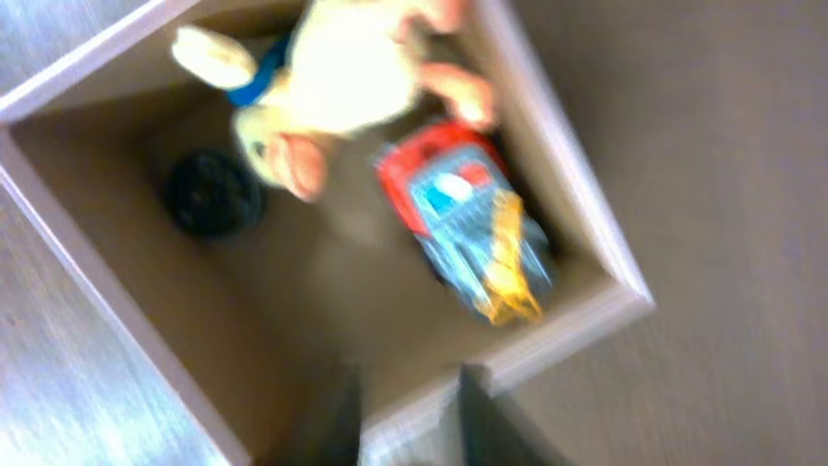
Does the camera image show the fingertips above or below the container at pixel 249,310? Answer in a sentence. The fingertips appear below the container at pixel 249,310 in the camera image.
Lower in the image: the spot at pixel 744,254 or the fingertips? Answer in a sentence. In the image, the fingertips appear lower than the spot at pixel 744,254.
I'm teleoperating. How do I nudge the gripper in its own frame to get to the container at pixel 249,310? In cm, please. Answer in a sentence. Using the gripper's own axes, the move from the fingertips to the container at pixel 249,310 is 10.2 cm to the left, 8.3 cm down and 14.6 cm forward.
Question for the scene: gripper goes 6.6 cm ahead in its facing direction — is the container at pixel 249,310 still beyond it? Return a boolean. true
